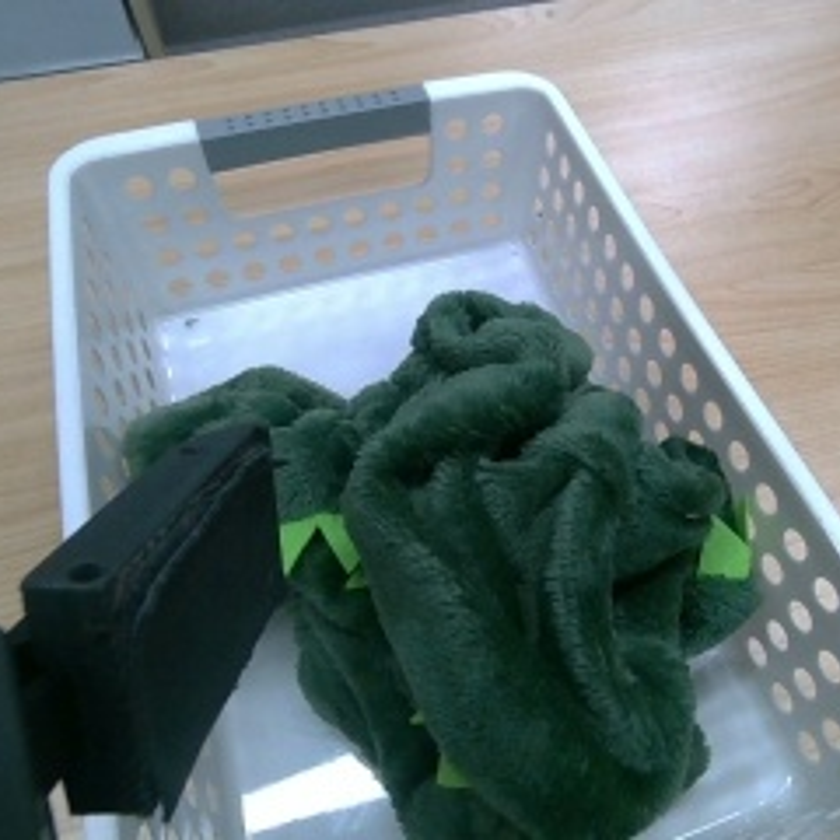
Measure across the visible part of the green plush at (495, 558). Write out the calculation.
Physical size ≈ 12.6 cm
Edges: (367, 390), (677, 797)
Size in pixels = √((677 - 367)² + (797 - 390)²) = 512 px
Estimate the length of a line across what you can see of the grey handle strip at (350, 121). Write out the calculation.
Physical size ≈ 7.7 cm
Edges: (205, 147), (429, 108)
Size in pixels = √((429 - 205)² + (147 - 108)²) = 227 px
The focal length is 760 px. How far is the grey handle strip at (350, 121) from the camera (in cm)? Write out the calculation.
Distance = focal length × physical size / size in pixels = 760 × 7.7 / 227 = 25.8 cm
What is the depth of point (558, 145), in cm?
27.0
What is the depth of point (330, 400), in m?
0.245
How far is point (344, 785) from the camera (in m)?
0.212
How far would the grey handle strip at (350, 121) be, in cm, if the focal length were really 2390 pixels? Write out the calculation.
Distance = focal length × physical size / size in pixels = 2390 × 7.7 / 227 = 81.1 cm
